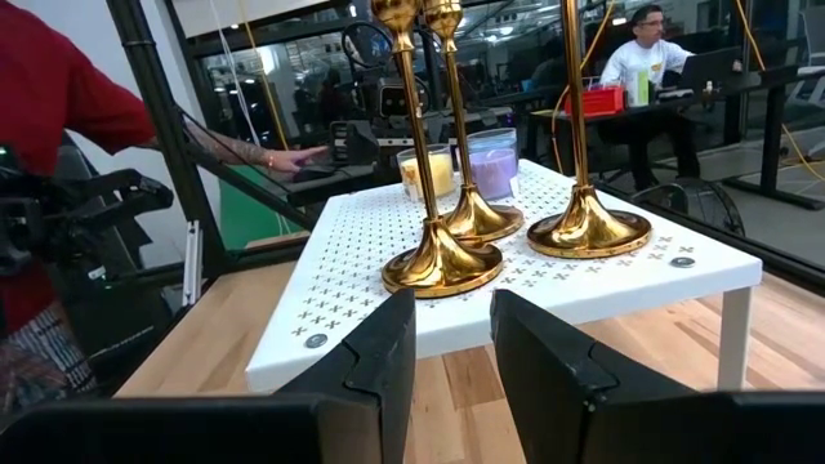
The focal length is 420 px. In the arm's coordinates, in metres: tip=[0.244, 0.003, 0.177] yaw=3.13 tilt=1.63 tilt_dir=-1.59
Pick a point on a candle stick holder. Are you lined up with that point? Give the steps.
Candle stick holder: pixel (591, 232)
Spot straight below the gripper: below the picture
Offset right in the picture: about 0.076 m
Offset up in the picture: about 0.113 m
Picture right, in the arm's axes = (cos(yaw), sin(yaw)) = (cos(3.13), sin(3.13)) = (-1.000, 0.012)
Picture up, in the arm's axes = (-sin(yaw), cos(yaw)) = (-0.012, -1.000)
Move = offset right * picture right + offset up * picture up = 0.076 * (-1.000, 0.012) + 0.113 * (-0.012, -1.000) = (-0.077, -0.112) m
New position = tip + move = (0.244, 0.003) + (-0.077, -0.112) = (0.167, -0.109) m
Length of the move = sqrt((-0.077)^2 + (-0.112)^2) = 0.136 m
Lined up (within 0.02 m)? 0.136 >= 0.02, so no
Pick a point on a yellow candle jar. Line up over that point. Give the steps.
Yellow candle jar: pixel (442, 160)
Spot straight below the gripper: below the picture
Offset right in the picture: about 0.010 m
Offset up in the picture: about 0.288 m
Picture right, in the arm's axes = (cos(yaw), sin(yaw)) = (cos(3.13), sin(3.13)) = (-1.000, 0.012)
Picture up, in the arm's axes = (-sin(yaw), cos(yaw)) = (-0.012, -1.000)
Move = offset right * picture right + offset up * picture up = 0.010 * (-1.000, 0.012) + 0.288 * (-0.012, -1.000) = (-0.013, -0.288) m
New position = tip + move = (0.244, 0.003) + (-0.013, -0.288) = (0.231, -0.285) m
Length of the move = sqrt((-0.013)^2 + (-0.288)^2) = 0.288 m
Lined up already (within 0.02 m)? 0.288 >= 0.02, so no
